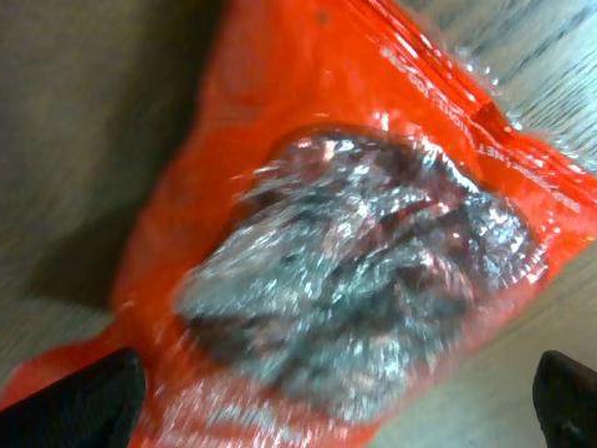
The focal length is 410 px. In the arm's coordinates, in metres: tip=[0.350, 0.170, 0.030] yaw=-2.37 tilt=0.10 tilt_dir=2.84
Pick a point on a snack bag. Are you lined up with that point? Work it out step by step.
Snack bag: pixel (363, 222)
Where the gripper would land: (333, 296)
Gap right in the picture: about 0.009 m
Gap up in the picture: about 0.023 m
Picture right, in the arm's axes = (cos(yaw), sin(yaw)) = (cos(-2.37), sin(-2.37)) = (-0.717, -0.697)
Picture up, in the arm's axes = (-sin(yaw), cos(yaw)) = (0.697, -0.717)
Move = gap right * picture right + gap up * picture up = 0.009 * (-0.717, -0.697) + 0.023 * (0.697, -0.717) = (0.010, -0.023) m
Target = tip + move = (0.350, 0.170) + (0.010, -0.023) = (0.360, 0.147) m
Distance to move = sqrt(0.010^2 + (-0.023)^2) = 0.025 m
Lined up (within 0.02 m)? 0.025 >= 0.02, so no
